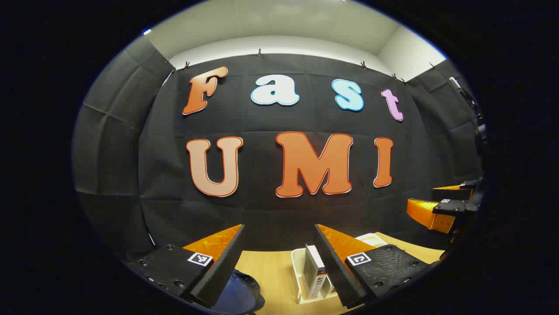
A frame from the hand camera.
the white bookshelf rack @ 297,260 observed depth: 0.387 m
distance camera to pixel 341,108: 0.640 m
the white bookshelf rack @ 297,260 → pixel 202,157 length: 0.666 m
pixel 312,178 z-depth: 0.606 m
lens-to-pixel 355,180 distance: 0.619 m
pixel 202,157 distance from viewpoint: 0.616 m
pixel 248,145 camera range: 0.617 m
